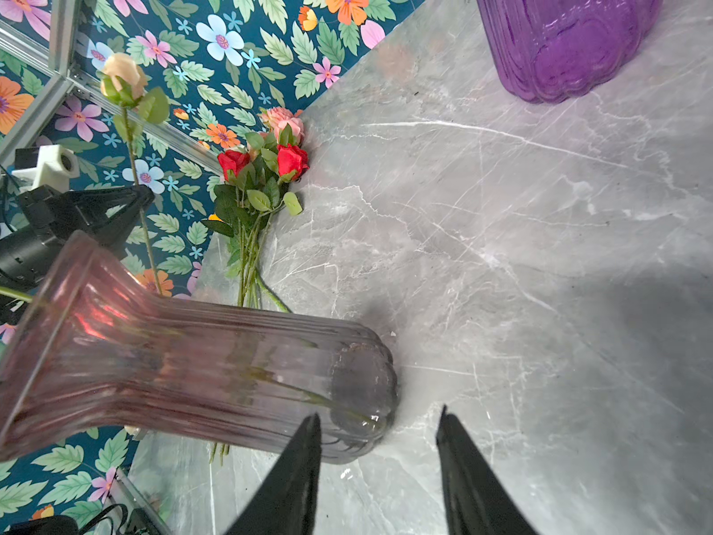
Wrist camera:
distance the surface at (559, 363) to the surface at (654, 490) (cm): 6.1
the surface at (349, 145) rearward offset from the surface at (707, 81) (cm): 28.4
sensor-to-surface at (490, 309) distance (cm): 21.1
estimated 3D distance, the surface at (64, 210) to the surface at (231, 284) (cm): 28.0
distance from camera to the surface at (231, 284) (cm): 60.0
